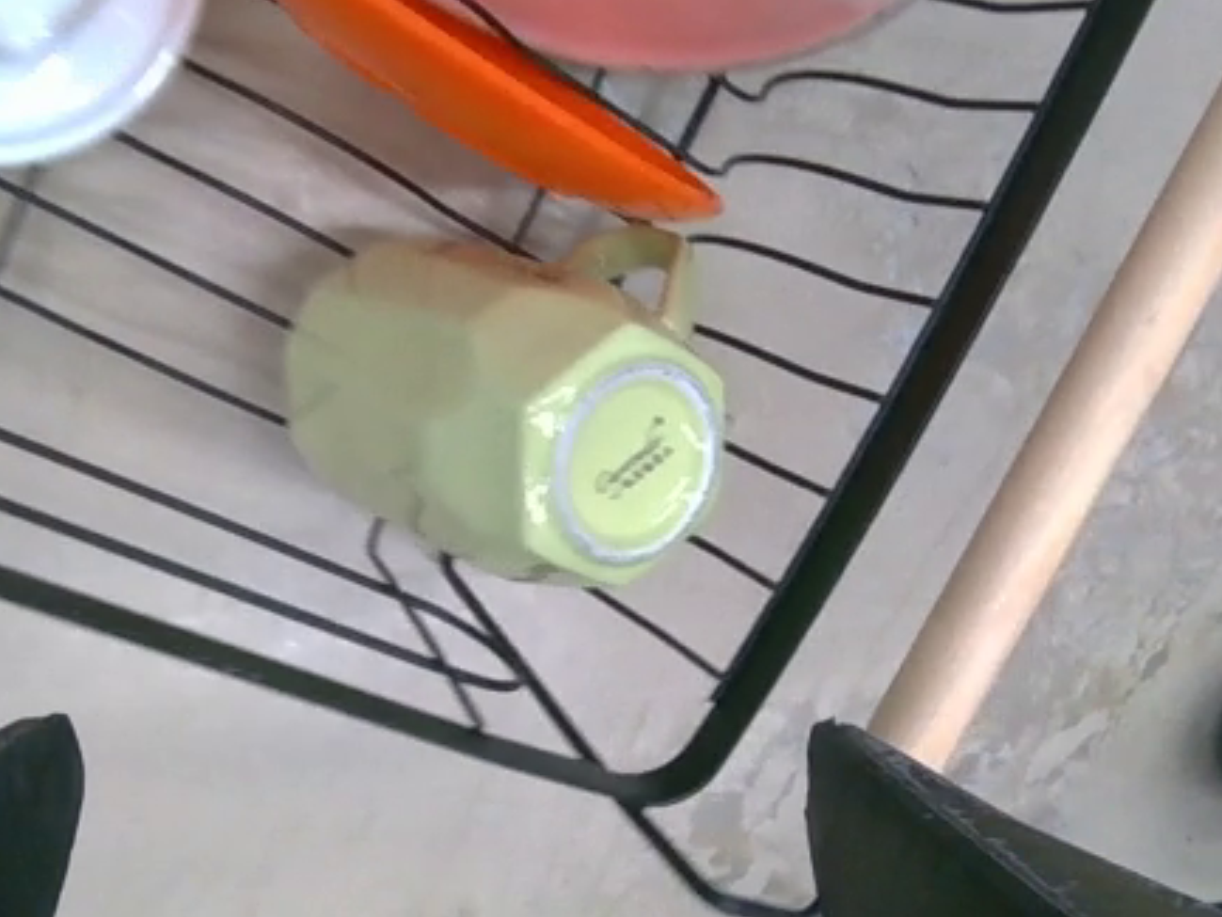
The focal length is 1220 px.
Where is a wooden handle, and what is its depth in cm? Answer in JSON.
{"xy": [1059, 469], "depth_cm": 25.3}
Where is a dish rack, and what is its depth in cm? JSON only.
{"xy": [111, 266], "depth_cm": 36.1}
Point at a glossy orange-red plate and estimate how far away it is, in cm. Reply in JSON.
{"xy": [427, 55], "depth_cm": 24.8}
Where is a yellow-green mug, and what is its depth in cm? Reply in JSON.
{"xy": [503, 393], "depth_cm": 27.1}
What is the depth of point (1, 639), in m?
0.381
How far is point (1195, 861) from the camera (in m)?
0.632
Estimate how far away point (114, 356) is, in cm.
36.9
